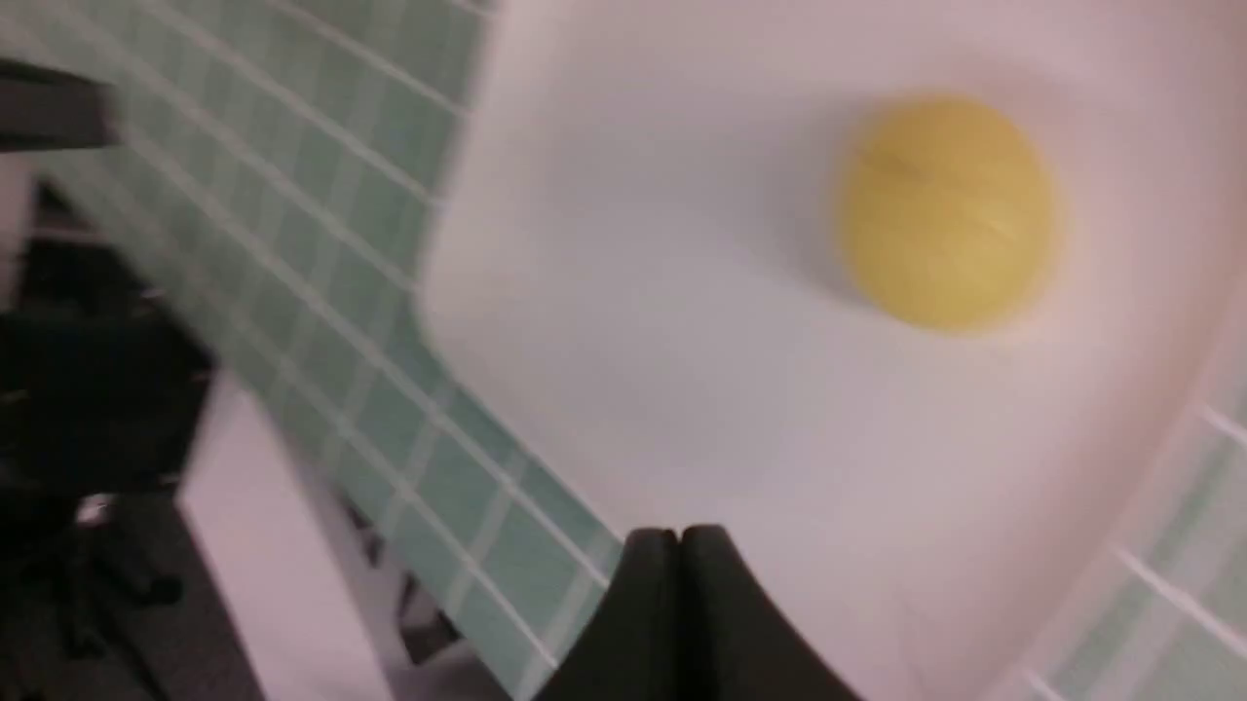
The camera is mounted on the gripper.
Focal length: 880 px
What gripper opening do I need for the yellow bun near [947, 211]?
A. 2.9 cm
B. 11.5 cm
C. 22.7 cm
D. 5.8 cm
D
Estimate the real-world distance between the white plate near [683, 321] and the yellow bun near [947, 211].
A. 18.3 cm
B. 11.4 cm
B
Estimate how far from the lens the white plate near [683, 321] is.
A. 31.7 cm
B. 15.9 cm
A
